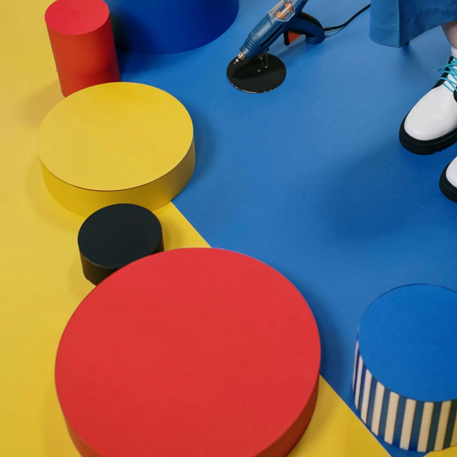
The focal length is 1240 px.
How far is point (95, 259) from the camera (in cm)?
208.7
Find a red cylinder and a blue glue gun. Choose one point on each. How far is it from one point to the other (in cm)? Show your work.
Red cylinder: at (82, 41), depth: about 231.9 cm
Blue glue gun: at (282, 25), depth: about 247.1 cm
Difference across the image: about 37.2 cm
Depth difference = 247.1 - 231.9 = 15.2 cm
Distance = sqrt(difference across the image^2 + depth difference^2) = sqrt(37.2^2 + 15.2^2) = 40.2 cm
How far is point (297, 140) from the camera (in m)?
2.41
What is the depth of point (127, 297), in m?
2.02
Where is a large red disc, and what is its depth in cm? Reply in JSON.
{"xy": [189, 373], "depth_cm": 193.8}
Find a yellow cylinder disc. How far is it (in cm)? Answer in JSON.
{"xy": [117, 148], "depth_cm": 225.8}
